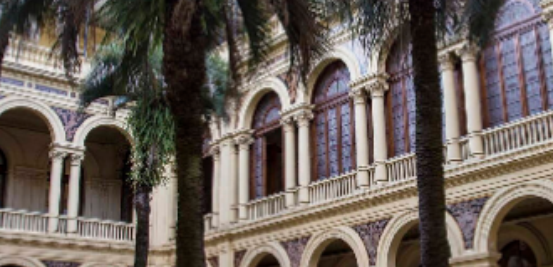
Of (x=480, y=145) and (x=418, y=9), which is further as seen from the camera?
(x=480, y=145)

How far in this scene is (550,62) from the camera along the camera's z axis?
1734cm

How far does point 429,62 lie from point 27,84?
16830mm

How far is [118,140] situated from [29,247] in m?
6.83

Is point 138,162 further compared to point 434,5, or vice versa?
point 138,162

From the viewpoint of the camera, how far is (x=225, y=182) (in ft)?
83.0

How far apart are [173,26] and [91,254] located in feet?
54.5

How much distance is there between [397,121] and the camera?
67.1 ft

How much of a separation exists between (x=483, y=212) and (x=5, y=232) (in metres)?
14.2

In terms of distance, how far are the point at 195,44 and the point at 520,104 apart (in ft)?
31.1

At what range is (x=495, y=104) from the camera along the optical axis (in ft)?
60.1

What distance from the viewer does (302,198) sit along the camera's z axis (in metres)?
22.2

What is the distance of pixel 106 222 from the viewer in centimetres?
2646

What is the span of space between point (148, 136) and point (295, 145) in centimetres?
548

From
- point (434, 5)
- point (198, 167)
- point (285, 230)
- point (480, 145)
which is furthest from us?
point (285, 230)

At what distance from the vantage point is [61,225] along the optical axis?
2575 cm

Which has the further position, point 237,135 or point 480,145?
point 237,135

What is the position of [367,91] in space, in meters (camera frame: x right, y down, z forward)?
(2.41, -1.11, 21.07)

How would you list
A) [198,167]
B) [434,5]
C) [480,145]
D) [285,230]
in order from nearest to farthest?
[198,167] < [434,5] < [480,145] < [285,230]

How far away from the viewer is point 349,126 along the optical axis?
72.0ft

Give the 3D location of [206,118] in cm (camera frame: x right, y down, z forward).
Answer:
(-178, -39, 2117)

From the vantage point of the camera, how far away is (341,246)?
24.2 metres

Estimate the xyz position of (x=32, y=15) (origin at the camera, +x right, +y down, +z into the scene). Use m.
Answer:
(-4.11, -1.98, 14.25)
